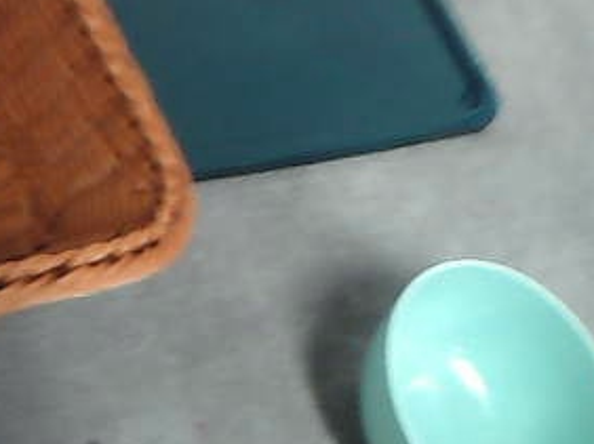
<question>please estimate depth for the plate at (260, 22)
Answer in a sentence.</question>
<answer>The camera sees the plate at (260, 22) at a depth of 492 mm.</answer>
<question>Please determine whether the basket at (108, 95) is closer to the camera than the mint-teal bowl at (502, 402).</question>
<answer>yes</answer>
<question>In this image, is the surface at (416, 139) over 1100 mm away from the camera?</question>
<answer>no</answer>
<question>How far apart are the surface at (323, 81) and the plate at (260, 22) in real space, point to point? Answer in a sentence.</question>
<answer>The vector from the surface at (323, 81) to the plate at (260, 22) has a length of 43 mm.</answer>
<question>farther from camera: the surface at (224, 318) than the surface at (413, 99)?</question>
<answer>no</answer>
